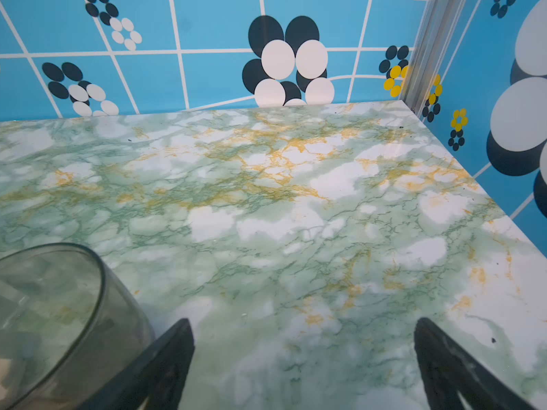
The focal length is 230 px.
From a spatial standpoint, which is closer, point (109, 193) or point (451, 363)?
point (451, 363)

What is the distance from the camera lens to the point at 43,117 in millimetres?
433

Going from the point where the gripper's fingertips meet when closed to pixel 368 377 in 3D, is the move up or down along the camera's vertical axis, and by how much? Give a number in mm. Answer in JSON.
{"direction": "down", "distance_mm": 57}

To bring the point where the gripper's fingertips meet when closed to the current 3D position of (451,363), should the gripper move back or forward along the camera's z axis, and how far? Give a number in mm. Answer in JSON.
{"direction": "back", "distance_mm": 27}

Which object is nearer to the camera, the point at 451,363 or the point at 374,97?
the point at 451,363

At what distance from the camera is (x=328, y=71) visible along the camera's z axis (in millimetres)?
391

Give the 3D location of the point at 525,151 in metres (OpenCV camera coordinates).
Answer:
(0.300, -0.060, 0.235)

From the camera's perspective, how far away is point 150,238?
0.763ft

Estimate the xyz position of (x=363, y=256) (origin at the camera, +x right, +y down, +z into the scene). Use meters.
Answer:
(0.082, 0.043, 0.199)

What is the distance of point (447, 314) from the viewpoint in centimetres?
16.2

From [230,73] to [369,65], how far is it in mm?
242

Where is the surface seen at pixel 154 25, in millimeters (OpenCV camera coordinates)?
(-168, -242, 350)

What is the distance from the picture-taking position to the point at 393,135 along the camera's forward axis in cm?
31.5

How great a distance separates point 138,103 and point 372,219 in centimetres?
42.1

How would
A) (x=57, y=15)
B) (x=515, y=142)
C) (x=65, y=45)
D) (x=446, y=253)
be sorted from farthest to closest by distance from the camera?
(x=65, y=45)
(x=57, y=15)
(x=515, y=142)
(x=446, y=253)

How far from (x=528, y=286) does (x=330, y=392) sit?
18.3cm

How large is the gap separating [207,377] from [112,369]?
0.054 meters

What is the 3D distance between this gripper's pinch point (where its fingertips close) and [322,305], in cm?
9.0

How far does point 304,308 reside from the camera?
177mm

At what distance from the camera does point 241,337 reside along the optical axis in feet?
0.558

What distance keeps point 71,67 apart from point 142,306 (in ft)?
1.268

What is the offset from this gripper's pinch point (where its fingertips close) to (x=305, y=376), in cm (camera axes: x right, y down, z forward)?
(1.0, 5.6, 5.6)

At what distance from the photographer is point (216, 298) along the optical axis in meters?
0.189

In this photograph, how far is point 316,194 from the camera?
25.1cm

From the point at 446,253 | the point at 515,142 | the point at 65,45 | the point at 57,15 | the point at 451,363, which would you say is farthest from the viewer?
the point at 65,45

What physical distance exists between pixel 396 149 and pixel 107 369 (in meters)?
0.335

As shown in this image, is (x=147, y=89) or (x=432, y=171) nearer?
(x=432, y=171)
